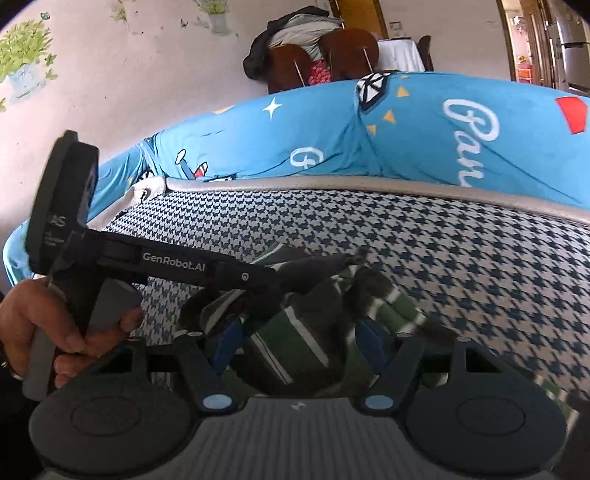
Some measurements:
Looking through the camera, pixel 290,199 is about 45 cm away.
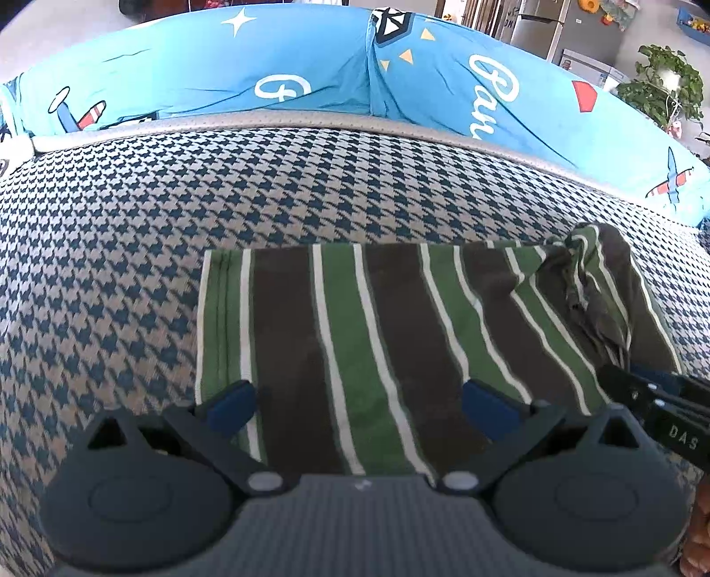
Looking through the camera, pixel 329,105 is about 39 cm away.
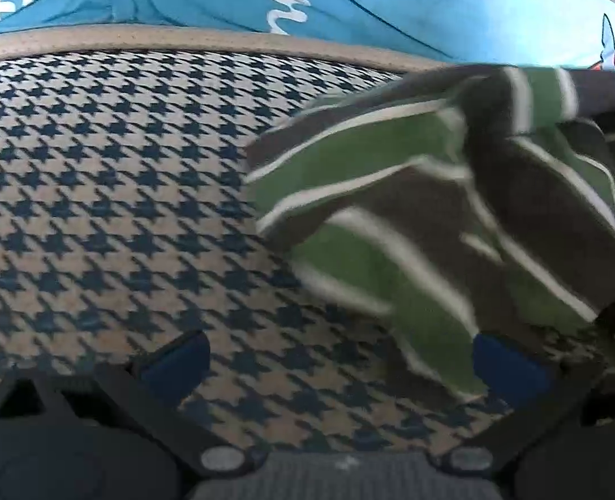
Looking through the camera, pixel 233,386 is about 18 cm away.
